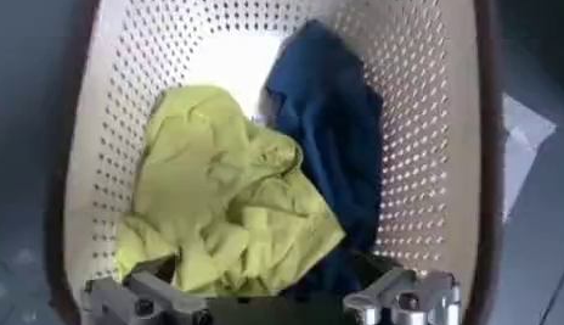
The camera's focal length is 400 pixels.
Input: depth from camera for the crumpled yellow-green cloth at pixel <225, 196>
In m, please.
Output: 0.328
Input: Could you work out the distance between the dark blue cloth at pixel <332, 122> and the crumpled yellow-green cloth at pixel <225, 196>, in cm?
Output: 12.2
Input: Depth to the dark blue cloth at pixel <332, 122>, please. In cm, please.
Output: 37.4
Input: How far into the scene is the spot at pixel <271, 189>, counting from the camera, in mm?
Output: 329
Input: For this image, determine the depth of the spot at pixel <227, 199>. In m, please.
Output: 0.328
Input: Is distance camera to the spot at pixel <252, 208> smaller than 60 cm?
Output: Yep.
